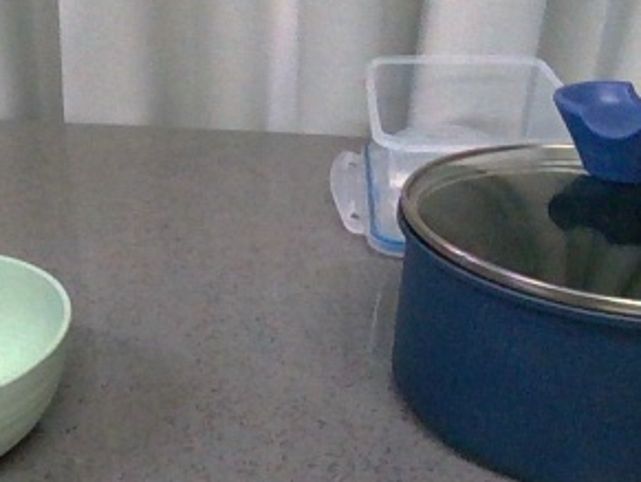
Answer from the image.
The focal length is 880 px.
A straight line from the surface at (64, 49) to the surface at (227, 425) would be 49 centimeters long.
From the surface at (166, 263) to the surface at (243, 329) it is 9 centimeters.
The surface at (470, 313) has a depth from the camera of 35 centimeters.
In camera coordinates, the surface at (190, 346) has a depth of 44 centimeters.
